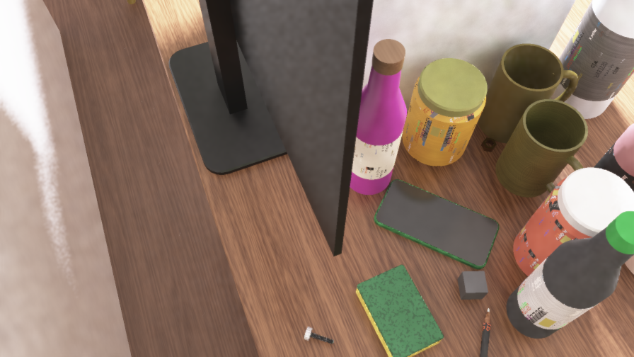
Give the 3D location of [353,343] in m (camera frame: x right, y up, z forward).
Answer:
(0.040, -0.182, 0.618)

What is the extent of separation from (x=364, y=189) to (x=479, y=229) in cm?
14.6

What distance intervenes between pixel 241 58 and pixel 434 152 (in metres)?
0.309

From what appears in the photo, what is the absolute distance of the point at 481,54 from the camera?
0.710 m

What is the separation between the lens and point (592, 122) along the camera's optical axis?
76.7 cm

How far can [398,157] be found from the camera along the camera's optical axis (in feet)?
2.416

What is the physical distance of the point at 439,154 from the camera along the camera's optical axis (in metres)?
0.698

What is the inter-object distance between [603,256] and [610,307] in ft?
0.724

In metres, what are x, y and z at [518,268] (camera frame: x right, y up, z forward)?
(0.238, -0.106, 0.663)

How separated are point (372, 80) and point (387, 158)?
0.119 meters

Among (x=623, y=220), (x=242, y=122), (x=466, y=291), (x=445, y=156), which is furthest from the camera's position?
(x=242, y=122)

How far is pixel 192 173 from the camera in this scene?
1.583m

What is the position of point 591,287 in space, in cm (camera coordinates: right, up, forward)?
(24.0, -9.5, 49.1)

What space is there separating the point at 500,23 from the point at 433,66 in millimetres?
98

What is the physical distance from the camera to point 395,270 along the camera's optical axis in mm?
634

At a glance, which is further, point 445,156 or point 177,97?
point 177,97

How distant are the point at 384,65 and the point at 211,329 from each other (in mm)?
1026

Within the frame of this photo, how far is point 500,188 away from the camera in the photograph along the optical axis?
715mm

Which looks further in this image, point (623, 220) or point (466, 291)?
point (466, 291)

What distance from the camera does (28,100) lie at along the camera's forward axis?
3.886 feet

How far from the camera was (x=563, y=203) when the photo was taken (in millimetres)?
542

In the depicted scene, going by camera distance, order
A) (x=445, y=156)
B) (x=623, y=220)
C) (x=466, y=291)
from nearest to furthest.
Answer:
(x=623, y=220) → (x=466, y=291) → (x=445, y=156)

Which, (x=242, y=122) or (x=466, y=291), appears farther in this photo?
(x=242, y=122)
